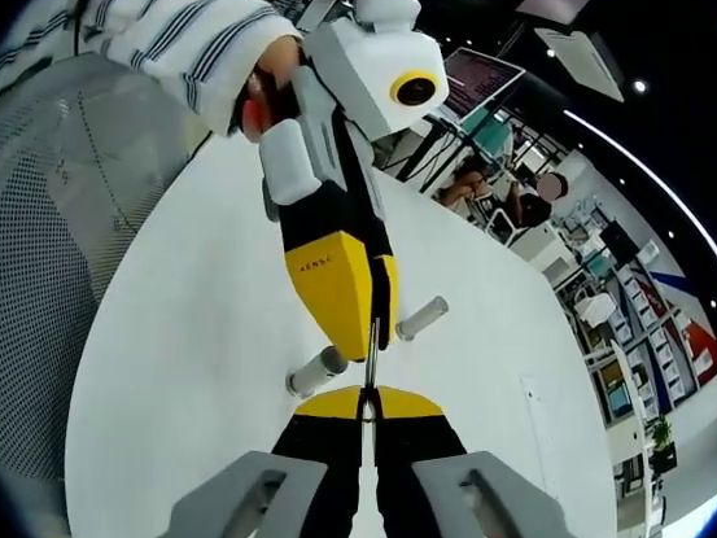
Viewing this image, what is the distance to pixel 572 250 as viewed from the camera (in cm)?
329.8

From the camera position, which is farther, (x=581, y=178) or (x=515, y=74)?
(x=581, y=178)

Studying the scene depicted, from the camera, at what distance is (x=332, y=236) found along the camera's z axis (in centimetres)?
9.7

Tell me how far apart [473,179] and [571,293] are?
10.909 feet

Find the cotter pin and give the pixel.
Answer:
(372,353)

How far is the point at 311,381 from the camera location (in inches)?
7.07

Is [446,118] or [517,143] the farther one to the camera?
[517,143]

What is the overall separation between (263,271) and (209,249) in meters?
0.059

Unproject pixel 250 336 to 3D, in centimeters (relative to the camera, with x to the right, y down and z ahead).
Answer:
(-8.8, 5.6, 21.0)

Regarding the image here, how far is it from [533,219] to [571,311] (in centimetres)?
284.2

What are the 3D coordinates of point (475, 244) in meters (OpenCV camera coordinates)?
(0.286, -0.060, 0.628)

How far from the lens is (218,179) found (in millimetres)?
297

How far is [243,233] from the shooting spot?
0.887 feet

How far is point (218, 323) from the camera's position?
0.199 metres

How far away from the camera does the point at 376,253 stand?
135 millimetres

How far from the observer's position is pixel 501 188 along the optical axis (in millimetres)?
3512

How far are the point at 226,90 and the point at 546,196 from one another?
8.268 ft

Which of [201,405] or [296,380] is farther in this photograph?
[296,380]
